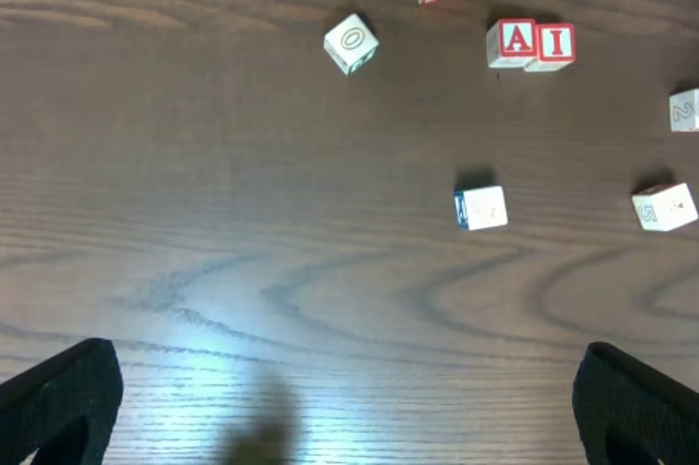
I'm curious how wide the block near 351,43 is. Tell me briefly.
Width-wise, the block near 351,43 comes in at 3.5 cm.
